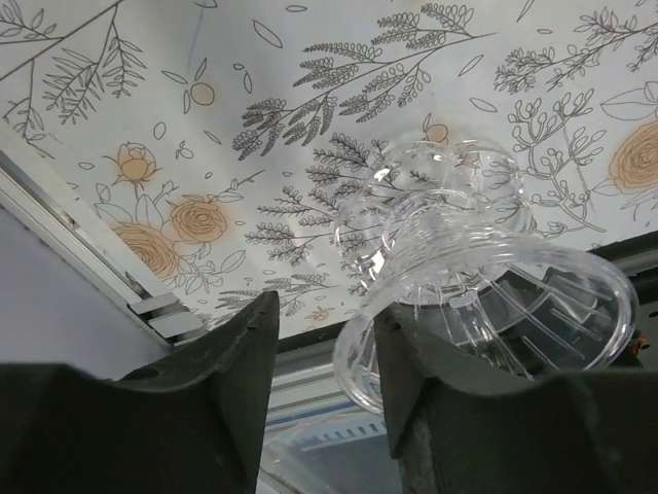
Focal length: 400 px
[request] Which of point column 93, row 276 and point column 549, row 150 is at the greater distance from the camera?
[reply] point column 93, row 276
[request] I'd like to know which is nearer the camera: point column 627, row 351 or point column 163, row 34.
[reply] point column 163, row 34
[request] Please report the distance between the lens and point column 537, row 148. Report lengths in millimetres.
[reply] 182
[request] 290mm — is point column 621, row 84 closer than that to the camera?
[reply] yes
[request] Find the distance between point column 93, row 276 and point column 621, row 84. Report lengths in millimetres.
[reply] 301
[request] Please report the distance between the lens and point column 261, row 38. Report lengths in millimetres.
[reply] 146
